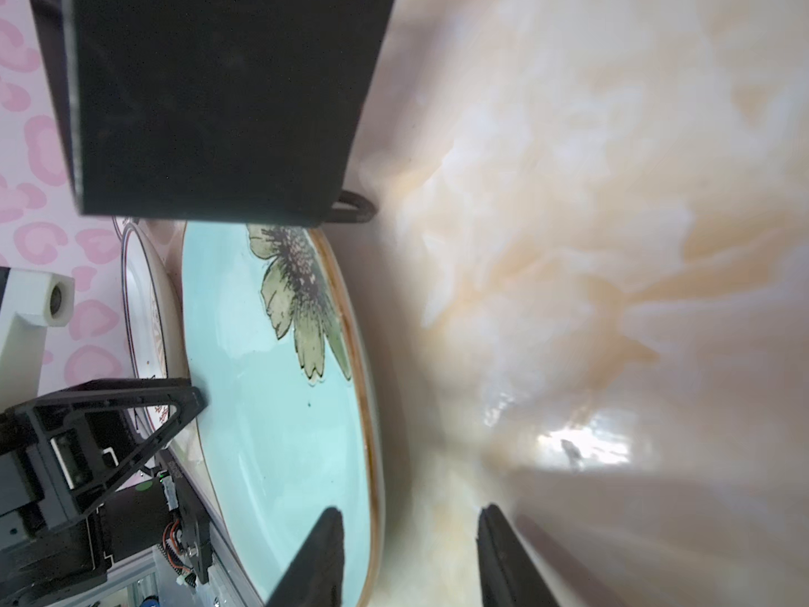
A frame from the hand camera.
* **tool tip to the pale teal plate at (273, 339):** 11.0 centimetres
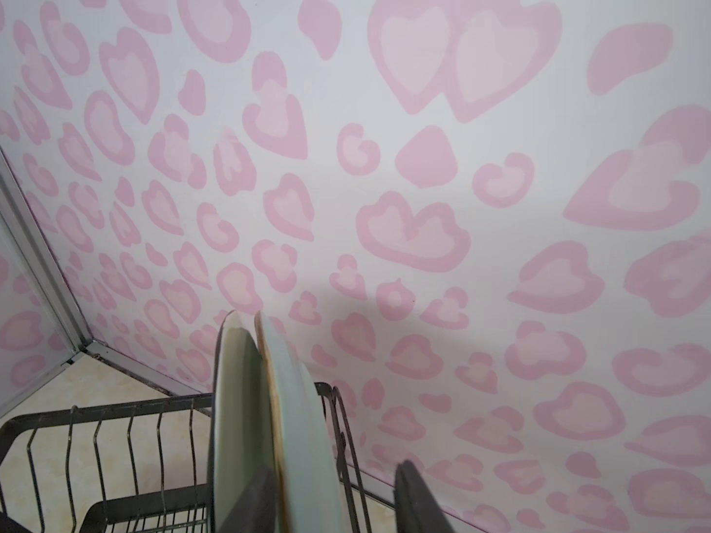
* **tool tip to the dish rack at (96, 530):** 43.4 centimetres
